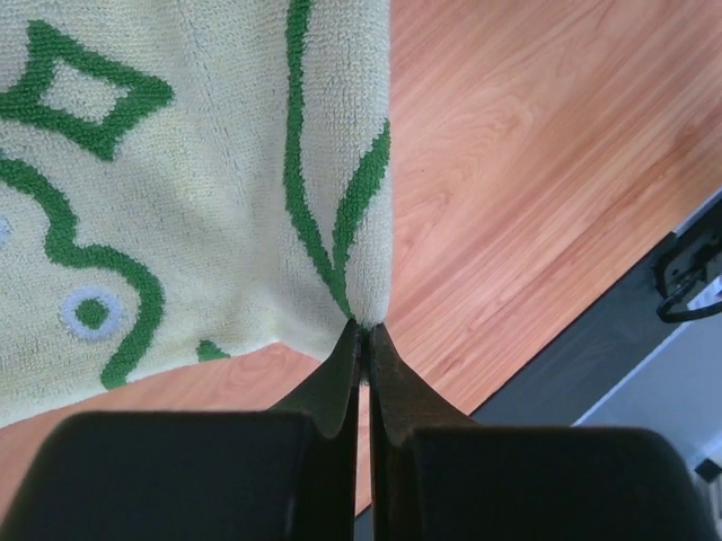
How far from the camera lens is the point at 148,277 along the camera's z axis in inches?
6.21

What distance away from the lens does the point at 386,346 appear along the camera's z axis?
0.396ft

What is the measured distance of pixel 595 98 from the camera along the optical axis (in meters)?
0.229

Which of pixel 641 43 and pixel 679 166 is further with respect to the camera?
pixel 679 166

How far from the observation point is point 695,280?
350mm

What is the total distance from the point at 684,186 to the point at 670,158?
0.034m

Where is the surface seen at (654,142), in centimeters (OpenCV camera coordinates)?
(17.5, -8.0, 26.6)

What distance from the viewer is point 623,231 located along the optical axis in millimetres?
296

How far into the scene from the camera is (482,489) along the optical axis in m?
0.030

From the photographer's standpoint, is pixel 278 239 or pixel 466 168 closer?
pixel 278 239

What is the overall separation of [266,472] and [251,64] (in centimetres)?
13.7

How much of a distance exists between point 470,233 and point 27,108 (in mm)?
192

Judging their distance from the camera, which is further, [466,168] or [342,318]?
[466,168]

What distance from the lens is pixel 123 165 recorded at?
13.6 cm

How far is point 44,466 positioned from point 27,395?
6.29 inches

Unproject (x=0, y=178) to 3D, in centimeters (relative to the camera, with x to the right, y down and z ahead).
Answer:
(-10.7, -2.8, 12.6)

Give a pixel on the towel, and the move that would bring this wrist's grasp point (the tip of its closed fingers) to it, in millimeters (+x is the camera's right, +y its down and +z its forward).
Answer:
(169, 169), offset (-64, -54, -6)

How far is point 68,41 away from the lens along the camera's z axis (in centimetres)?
12.0
